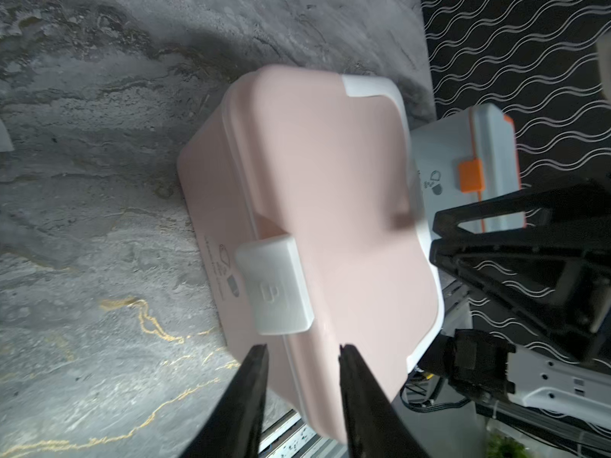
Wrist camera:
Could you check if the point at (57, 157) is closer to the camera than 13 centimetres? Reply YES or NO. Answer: NO.
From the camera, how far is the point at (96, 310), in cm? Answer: 19.7 centimetres.
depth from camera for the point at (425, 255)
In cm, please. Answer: 21.4 centimetres.
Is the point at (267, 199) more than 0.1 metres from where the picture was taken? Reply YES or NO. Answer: YES.
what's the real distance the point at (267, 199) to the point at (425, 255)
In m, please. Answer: 0.148 metres.
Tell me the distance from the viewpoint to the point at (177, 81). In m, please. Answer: 0.240 metres.
